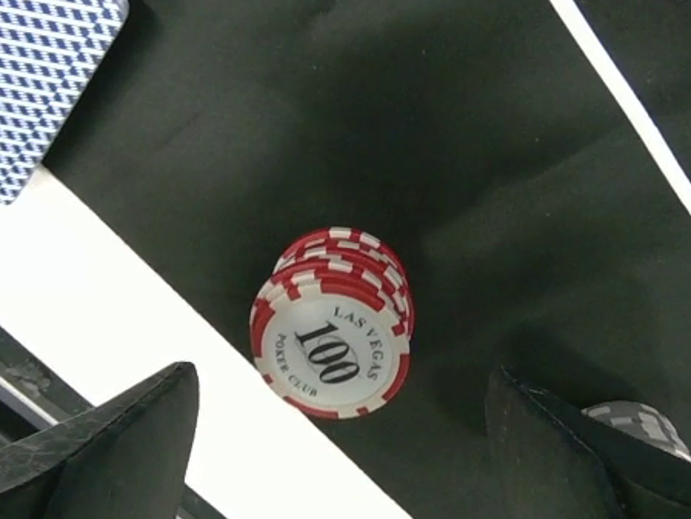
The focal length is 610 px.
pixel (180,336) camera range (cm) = 19.2
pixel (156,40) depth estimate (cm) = 15.6
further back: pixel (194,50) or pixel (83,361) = pixel (83,361)
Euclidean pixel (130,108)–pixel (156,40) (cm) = 1.9
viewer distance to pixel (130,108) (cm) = 16.4
